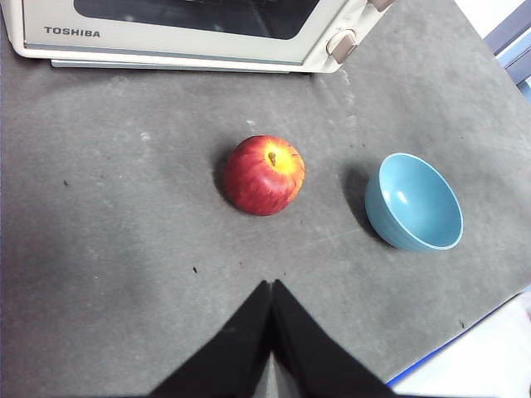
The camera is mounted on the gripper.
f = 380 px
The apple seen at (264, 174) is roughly 7.8 cm across.
